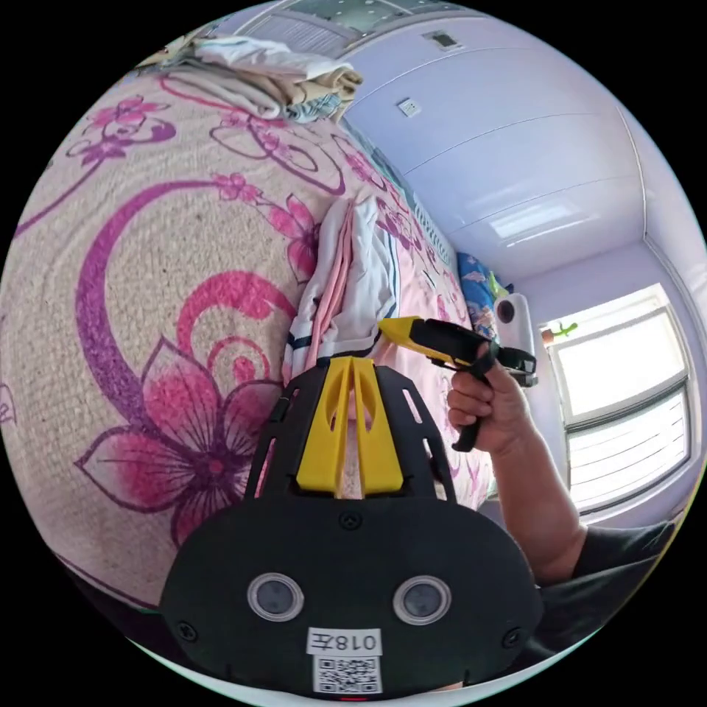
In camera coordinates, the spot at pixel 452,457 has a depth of 42.3 centimetres.
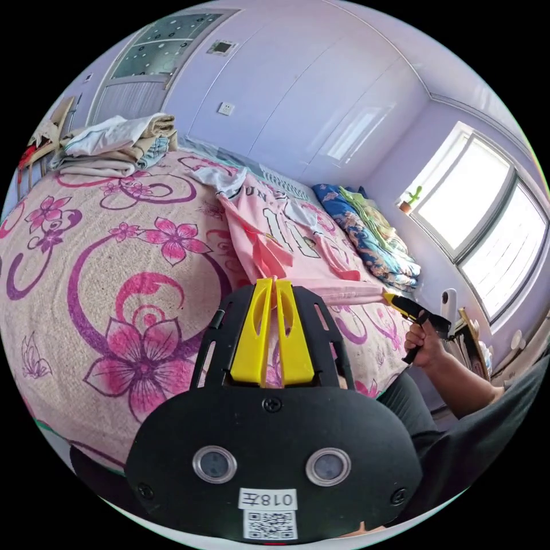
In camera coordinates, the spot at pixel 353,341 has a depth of 39.0 centimetres.
